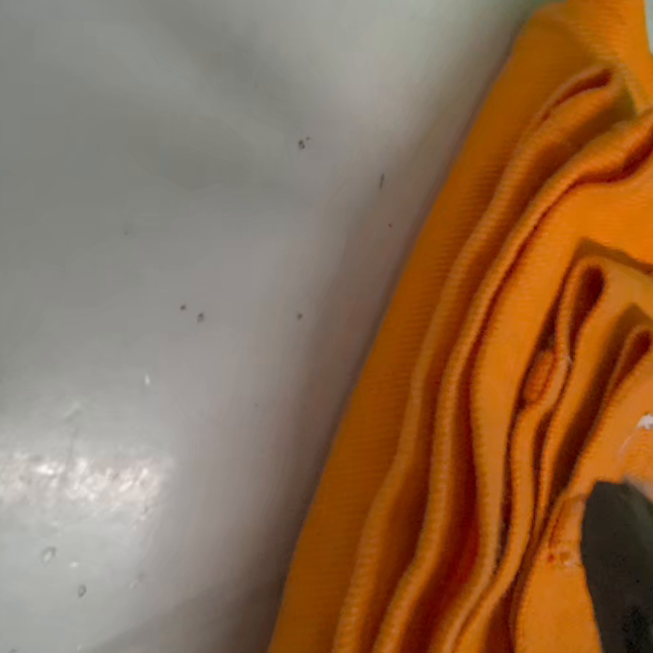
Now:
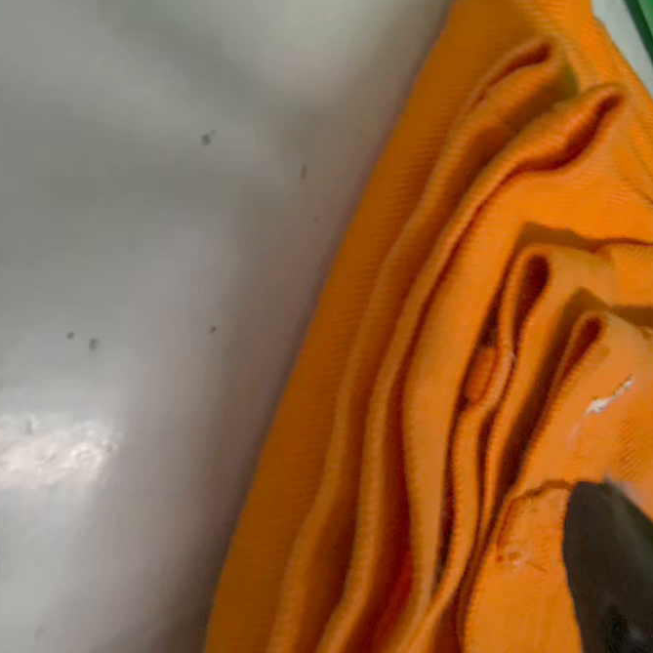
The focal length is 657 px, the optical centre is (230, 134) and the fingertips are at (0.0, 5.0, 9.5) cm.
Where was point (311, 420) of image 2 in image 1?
[387, 401]
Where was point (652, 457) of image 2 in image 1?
out of view
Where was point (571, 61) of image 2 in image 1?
[629, 88]
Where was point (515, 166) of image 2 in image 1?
[577, 177]
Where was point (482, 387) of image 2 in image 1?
[540, 388]
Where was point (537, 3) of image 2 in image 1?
[597, 36]
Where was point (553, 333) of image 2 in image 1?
[607, 343]
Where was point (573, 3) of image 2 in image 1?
[630, 37]
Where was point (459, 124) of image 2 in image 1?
[525, 139]
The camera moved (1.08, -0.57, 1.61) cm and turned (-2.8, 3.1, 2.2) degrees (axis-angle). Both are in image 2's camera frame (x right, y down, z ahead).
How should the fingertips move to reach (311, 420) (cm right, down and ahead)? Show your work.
Same point in image 1: (387, 401)
Lens distortion: small
Without the rotation = (387, 401) rotated by (2.8, -3.1, -2.2) degrees = (357, 356)
Shift in y = 356 - 420 = -64 px
Pixels from centre = 356 - 134 = 222 px
Depth = (focal length × move down - pixels from centre × move ahead) / shift = (657 × (-0.57) - 222 × 1.61) / (-64) = (-374.49 - 357.42) / (-64) = -731.91 / (-64) = 11.4 cm
Right of the camera ≈ 1.4 cm
Down from the camera ≈ 4.7 cm
Offset = (right, down, depth) - fingertips = (1.4, 4.7, 11.4) - (0.0, 5.0, 9.5) = (1.4, -0.3, 1.9) cm
Between the fingers? no
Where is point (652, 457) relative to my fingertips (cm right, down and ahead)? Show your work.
Same point in image 1: out of view, so can't triangulate
Depth by eye ≈ 18.0 cm
Right of the camera ≈ 11.6 cm
Down from the camera ≈ 8.3 cm
Offset = (right, down, depth) - fingertips = (11.6, 8.3, 18.0) - (0.0, 5.0, 9.5) = (11.6, 3.3, 8.5) cm
Between the fingers? no
